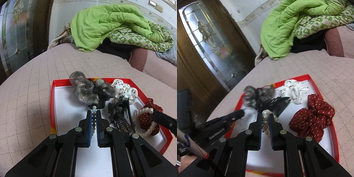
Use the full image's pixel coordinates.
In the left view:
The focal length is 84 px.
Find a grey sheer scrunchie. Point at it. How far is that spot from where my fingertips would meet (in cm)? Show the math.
Where the fingertips would meet: pixel (93, 113), depth ≈ 13.1 cm
Grey sheer scrunchie: pixel (82, 88), depth ≈ 15.7 cm
Ahead = object depth - fingertip depth = 15.7 - 13.1 = 2.6 cm
Right of the fingertips ≈ -2.1 cm
Down from the fingertips ≈ -4.0 cm
Total distance = sqrt(ahead^2 + right^2 + down^2) = sqrt(2.6^2 + (-2.1)^2 + (-4.0)^2) = 5.2 cm
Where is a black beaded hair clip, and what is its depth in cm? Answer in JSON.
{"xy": [116, 115], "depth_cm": 15.6}
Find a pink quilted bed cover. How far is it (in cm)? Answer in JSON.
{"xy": [26, 95], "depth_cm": 17.2}
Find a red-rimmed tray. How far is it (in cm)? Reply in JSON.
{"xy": [52, 109], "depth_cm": 14.6}
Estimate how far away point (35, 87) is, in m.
0.200
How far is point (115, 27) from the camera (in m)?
0.441
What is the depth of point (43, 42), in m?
0.658
